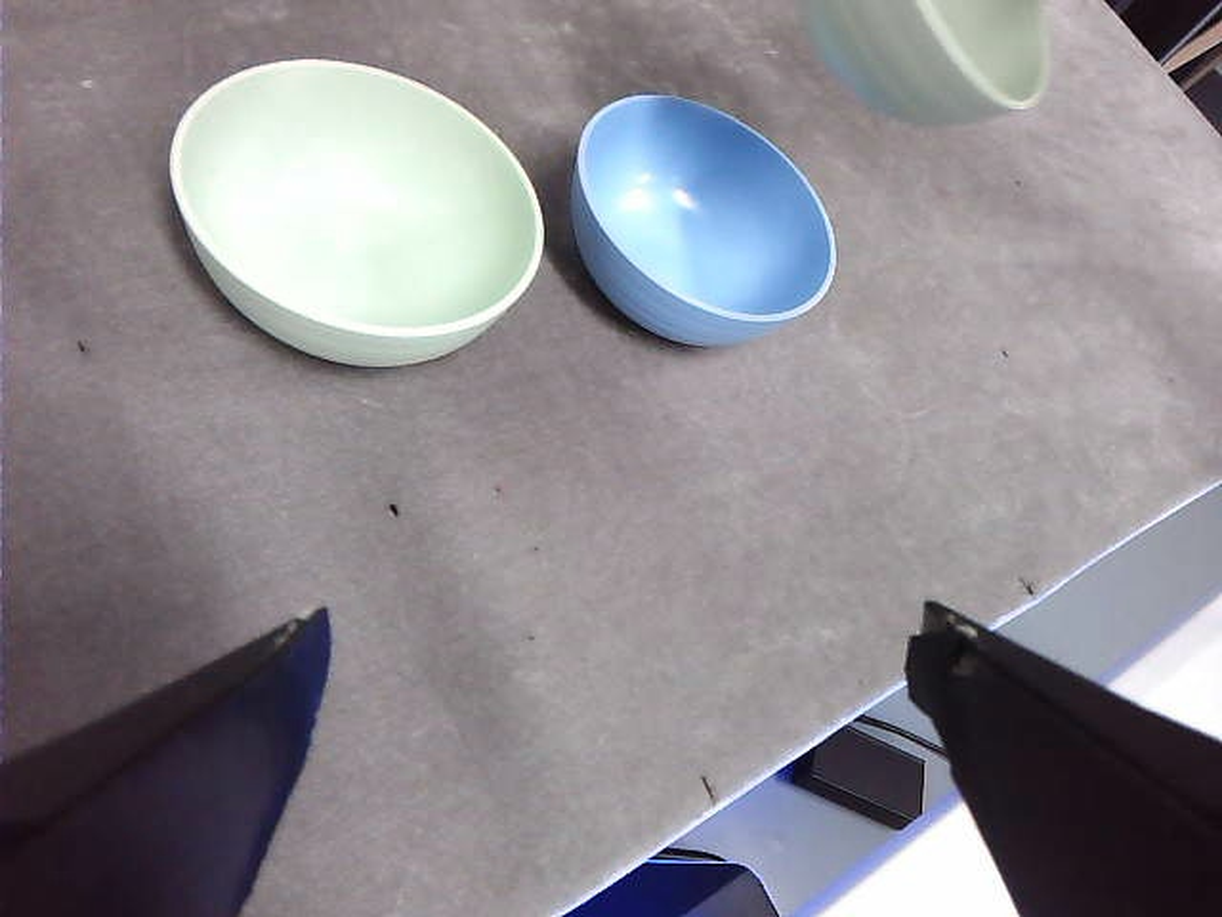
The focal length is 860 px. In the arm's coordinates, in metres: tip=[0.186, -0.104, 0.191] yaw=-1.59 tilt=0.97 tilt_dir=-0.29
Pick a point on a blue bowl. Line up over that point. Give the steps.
Blue bowl: at (701, 230)
Where the gripper would land: (417, 836)
Offset right in the picture ≈ 0.113 m
Offset up in the picture ≈ 0.307 m
Picture right, in the arm's axes = (cos(yaw), sin(yaw)) = (cos(-1.59), sin(-1.59)) = (-0.019, -1.000)
Picture up, in the arm's axes = (-sin(yaw), cos(yaw)) = (1.000, -0.019)
Move = offset right × picture right + offset up × picture up = 0.113 × (-0.019, -1.000) + 0.307 × (1.000, -0.019) = (0.305, -0.119) m
Goal = tip + move = (0.186, -0.104) + (0.305, -0.119) = (0.491, -0.223) m
Distance to move = √(0.305² + (-0.119)²) = 0.327 m
Lined up before moving (within 0.02 m)? 0.327 ≥ 0.02, so no
